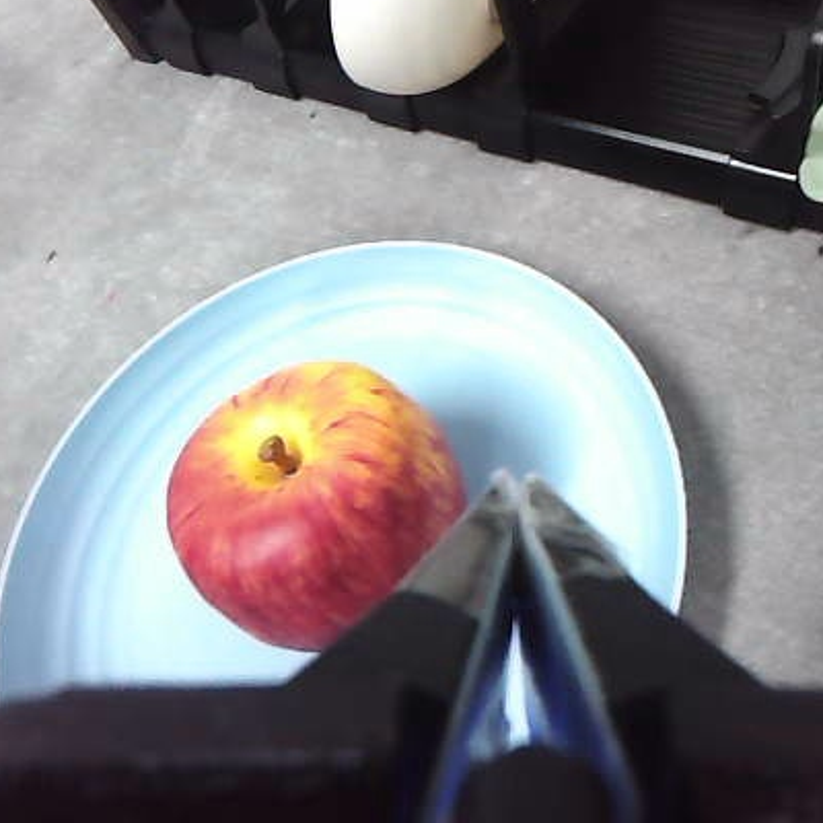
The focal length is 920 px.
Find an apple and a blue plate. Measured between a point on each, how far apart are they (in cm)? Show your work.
Apple: pixel (317, 484), depth: about 21.8 cm
Blue plate: pixel (531, 385), depth: about 29.2 cm
Gap in the image plane: about 5.5 cm
Depth gap = 29.2 - 21.8 = 7.4 cm
Total distance = sqrt(gap in the image plane^2 + depth gap^2) = sqrt(5.5^2 + 7.4^2) = 9.2 cm
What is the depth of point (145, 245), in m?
0.371
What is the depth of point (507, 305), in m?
0.299
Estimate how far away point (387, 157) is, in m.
0.368
